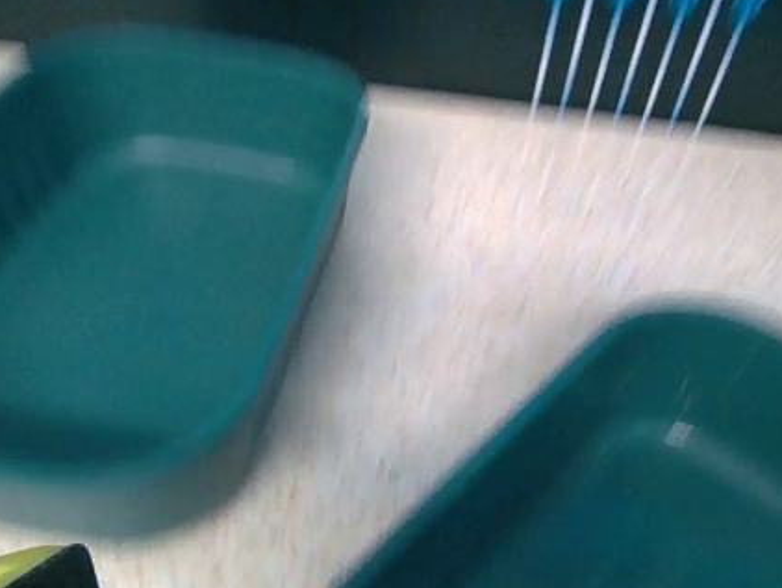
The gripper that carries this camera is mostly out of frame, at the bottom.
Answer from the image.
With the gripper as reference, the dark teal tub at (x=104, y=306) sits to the left.
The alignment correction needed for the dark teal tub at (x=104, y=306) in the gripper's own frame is 5.8 in to the left and 2.5 in down.
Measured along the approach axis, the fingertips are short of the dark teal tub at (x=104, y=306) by 8.5 in.
